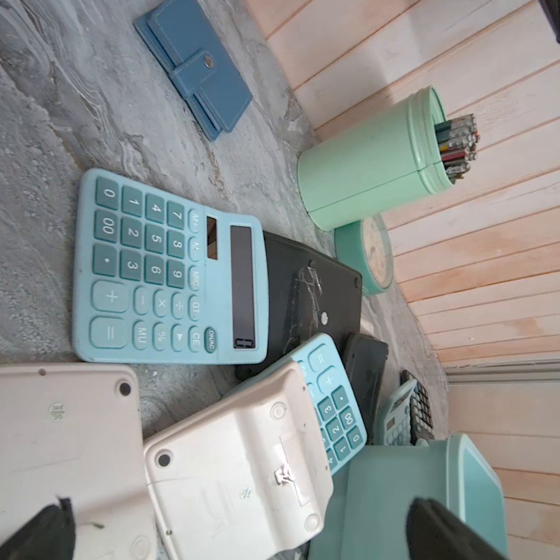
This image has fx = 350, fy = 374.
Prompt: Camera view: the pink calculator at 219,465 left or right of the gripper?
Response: left

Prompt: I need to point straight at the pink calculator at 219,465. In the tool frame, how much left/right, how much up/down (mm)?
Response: left by 14 millimeters; down by 109 millimeters

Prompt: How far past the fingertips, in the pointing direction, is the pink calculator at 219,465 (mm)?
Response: 110 millimeters

